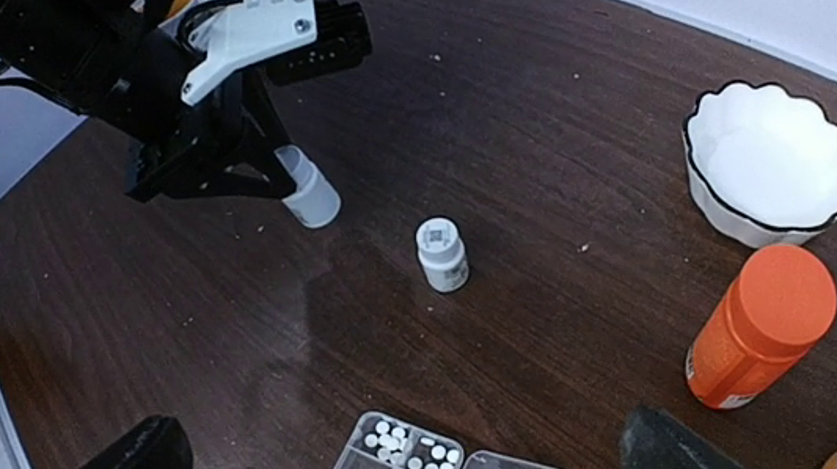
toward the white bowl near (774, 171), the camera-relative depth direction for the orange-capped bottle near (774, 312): farther
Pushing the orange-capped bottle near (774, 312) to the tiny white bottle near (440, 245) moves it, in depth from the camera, farther
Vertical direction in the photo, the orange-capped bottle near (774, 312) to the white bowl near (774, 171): up.
